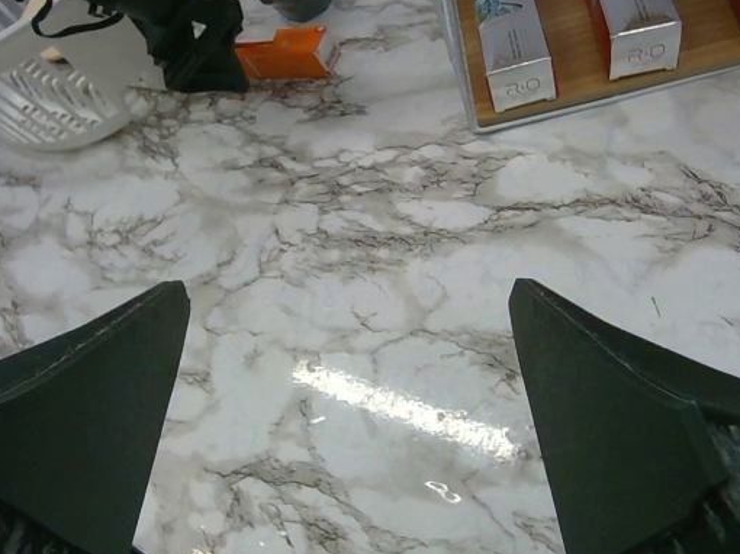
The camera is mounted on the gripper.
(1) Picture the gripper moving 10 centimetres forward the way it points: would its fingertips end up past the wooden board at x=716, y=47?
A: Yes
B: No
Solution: B
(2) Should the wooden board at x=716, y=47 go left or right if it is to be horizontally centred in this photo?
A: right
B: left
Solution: B
